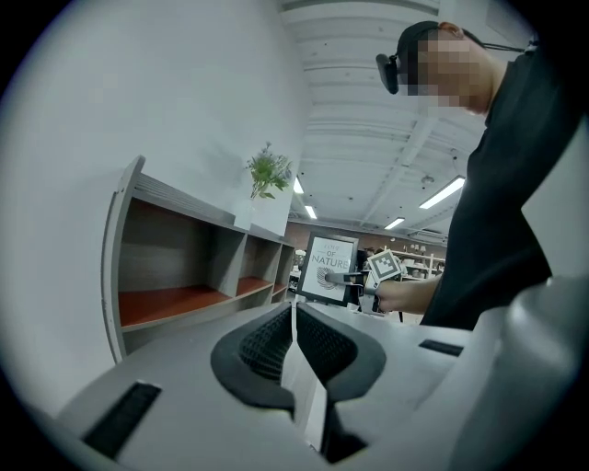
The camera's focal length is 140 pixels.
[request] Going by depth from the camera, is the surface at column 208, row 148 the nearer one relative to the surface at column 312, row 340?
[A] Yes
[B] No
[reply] [B]
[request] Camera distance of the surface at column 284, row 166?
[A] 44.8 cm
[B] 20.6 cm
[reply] [A]
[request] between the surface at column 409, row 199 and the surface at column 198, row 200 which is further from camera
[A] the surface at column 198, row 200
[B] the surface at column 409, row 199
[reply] [B]
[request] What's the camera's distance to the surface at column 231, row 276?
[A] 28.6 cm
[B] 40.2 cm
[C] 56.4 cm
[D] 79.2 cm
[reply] [B]
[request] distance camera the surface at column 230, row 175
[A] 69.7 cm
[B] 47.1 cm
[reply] [B]
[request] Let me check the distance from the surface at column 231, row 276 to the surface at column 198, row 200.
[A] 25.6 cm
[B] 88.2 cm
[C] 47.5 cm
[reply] [A]
